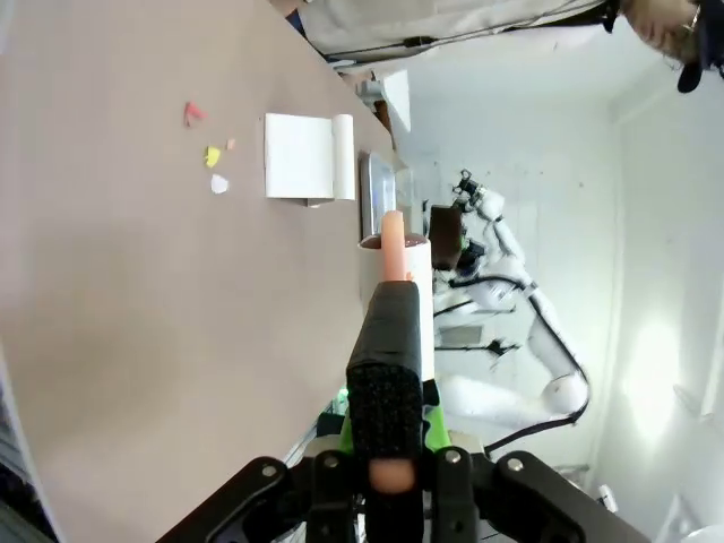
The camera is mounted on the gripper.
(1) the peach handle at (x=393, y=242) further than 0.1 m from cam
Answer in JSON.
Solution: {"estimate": true}
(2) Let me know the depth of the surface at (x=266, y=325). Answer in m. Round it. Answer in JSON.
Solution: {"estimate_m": 0.5}
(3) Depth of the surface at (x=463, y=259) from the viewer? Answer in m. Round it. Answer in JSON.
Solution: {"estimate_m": 1.1}
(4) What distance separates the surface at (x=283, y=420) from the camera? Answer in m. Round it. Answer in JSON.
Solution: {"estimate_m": 0.5}
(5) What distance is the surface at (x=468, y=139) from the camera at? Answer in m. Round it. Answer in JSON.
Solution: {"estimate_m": 3.9}
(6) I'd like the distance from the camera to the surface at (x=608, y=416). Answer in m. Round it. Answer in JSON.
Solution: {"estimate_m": 3.6}
